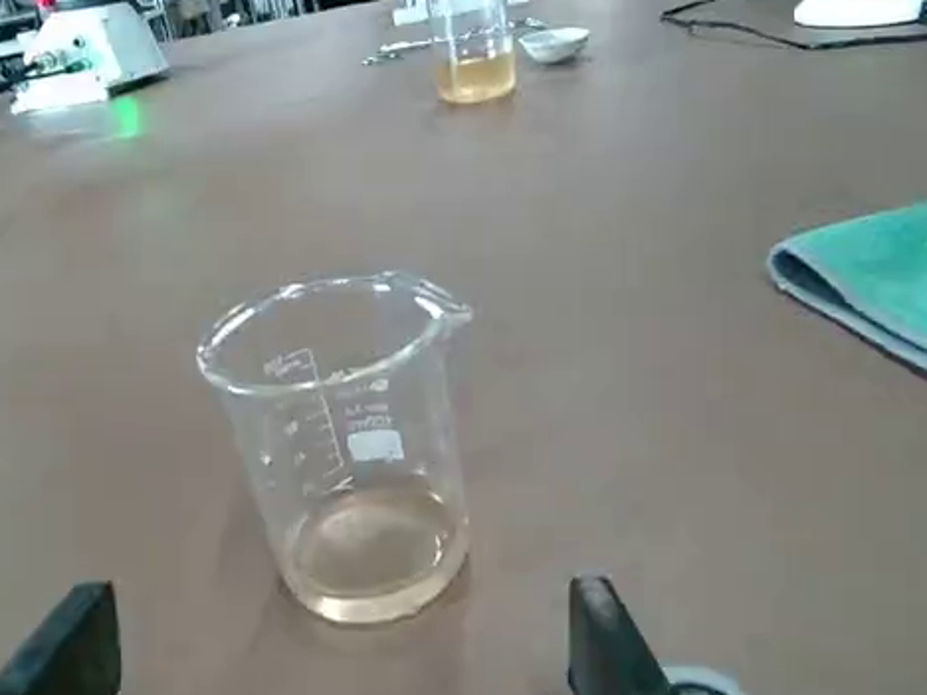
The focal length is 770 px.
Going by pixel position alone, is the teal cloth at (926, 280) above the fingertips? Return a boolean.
True.
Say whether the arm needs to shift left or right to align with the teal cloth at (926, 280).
Right for the teal cloth at (926, 280).
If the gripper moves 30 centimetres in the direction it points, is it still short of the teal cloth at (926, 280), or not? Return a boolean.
False
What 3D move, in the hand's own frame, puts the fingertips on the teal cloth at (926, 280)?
Shift 19.5 centimetres right, 5.3 centimetres up and 11.9 centimetres forward.
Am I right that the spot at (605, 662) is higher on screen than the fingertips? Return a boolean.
False.
